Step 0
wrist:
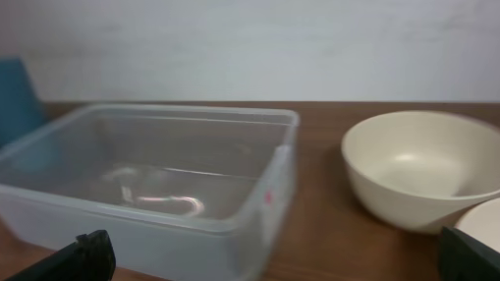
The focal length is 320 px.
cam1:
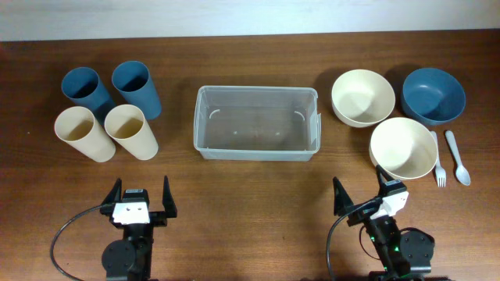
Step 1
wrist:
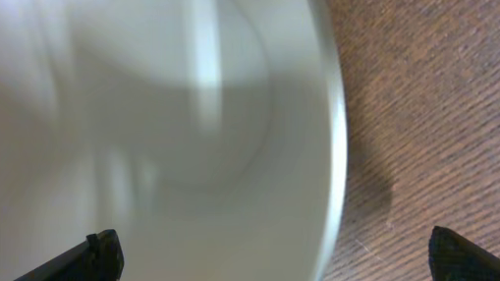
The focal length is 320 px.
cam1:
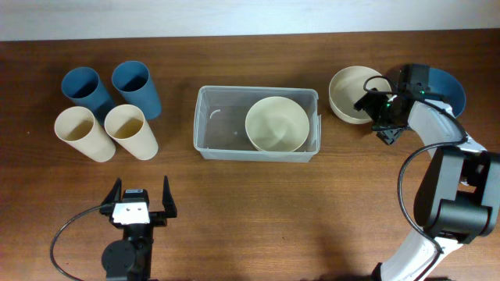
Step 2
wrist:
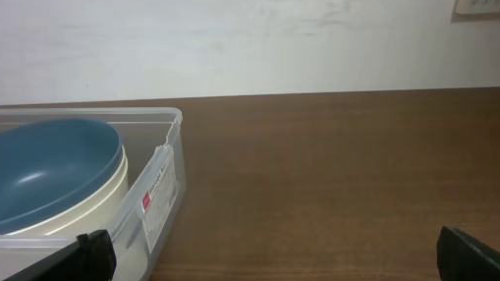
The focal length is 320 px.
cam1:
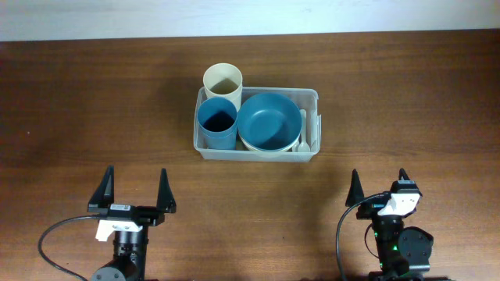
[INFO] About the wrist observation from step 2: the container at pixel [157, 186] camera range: 0.283 meters
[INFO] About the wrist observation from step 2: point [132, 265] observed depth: 0.251 meters
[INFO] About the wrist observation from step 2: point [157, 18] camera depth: 0.563 meters
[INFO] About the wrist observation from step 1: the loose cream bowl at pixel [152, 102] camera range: 0.150 meters
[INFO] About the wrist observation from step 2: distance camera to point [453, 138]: 0.449 meters
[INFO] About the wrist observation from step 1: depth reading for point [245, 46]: 0.121 meters
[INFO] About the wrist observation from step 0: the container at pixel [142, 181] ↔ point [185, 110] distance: 0.127 meters
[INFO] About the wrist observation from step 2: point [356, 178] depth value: 0.387 meters
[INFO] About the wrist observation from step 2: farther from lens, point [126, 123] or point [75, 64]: point [75, 64]
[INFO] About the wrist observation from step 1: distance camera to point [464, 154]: 0.101 meters
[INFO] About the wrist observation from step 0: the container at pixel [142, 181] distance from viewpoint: 0.458 meters
